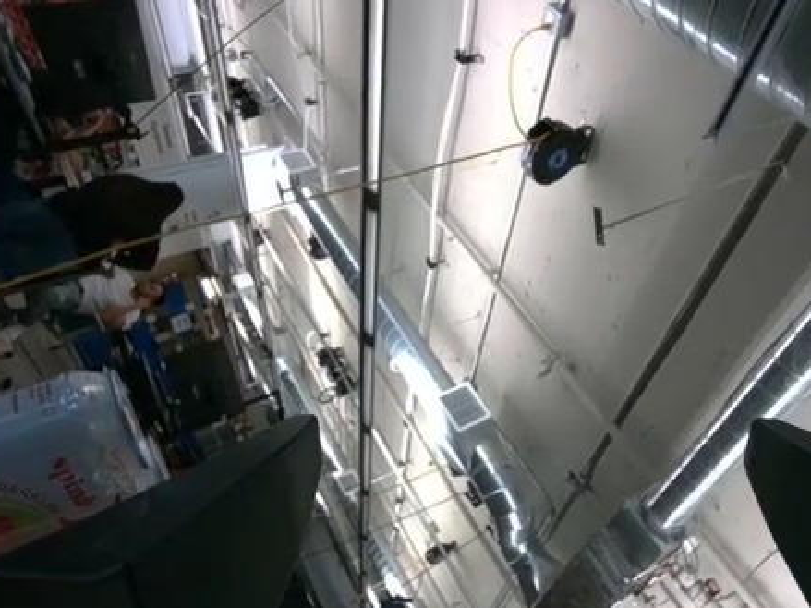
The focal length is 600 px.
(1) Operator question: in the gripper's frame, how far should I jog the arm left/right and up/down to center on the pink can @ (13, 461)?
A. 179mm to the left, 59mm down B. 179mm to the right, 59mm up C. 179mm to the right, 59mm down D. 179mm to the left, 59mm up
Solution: A
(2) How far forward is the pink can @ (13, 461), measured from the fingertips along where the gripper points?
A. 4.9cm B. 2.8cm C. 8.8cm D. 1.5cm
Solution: C
